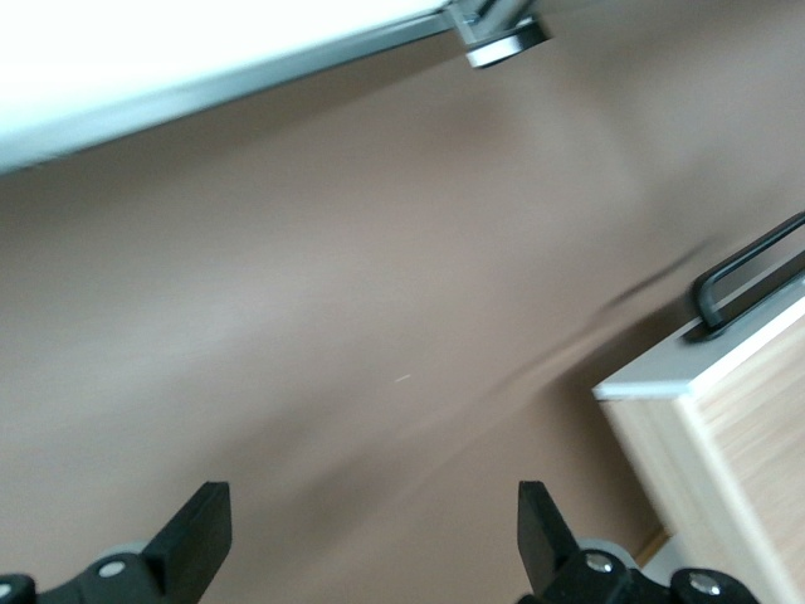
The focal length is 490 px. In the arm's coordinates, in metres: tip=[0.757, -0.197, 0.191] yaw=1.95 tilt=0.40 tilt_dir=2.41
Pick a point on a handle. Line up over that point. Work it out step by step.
Handle: at (713, 321)
Where the gripper would land: (296, 419)
Error right in the image ≈ 0.272 m
Error up in the image ≈ 0.062 m
Image right, in the arm's axes = (cos(yaw), sin(yaw)) = (cos(1.95), sin(1.95)) = (-0.370, 0.929)
Image up, in the arm's axes = (-sin(yaw), cos(yaw)) = (-0.929, -0.370)
Move = error right × image right + error up × image up = 0.272 × (-0.370, 0.929) + 0.062 × (-0.929, -0.370) = (-0.158, 0.230) m
Target = tip + move = (0.757, -0.197) + (-0.158, 0.230) = (0.599, 0.033) m
Length of the move = √((-0.158)² + 0.230²) = 0.279 m
Already lined up (within 0.02 m)? 0.279 ≥ 0.02, so no
